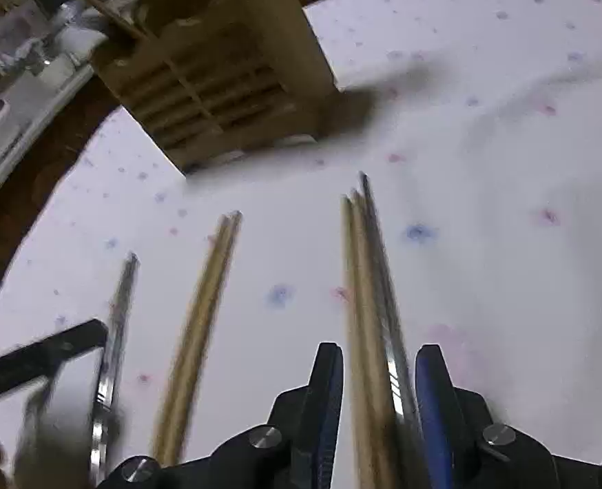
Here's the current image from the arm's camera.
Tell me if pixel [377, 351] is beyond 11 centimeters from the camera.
Yes.

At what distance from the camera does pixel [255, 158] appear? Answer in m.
Roughly 0.305 meters.

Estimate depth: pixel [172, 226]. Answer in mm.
Roughly 305 millimeters.

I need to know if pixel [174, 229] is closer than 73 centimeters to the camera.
Yes.

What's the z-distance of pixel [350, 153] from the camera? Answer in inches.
Roughly 9.9 inches.

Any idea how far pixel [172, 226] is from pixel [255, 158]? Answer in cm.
Roughly 7.9 centimeters.

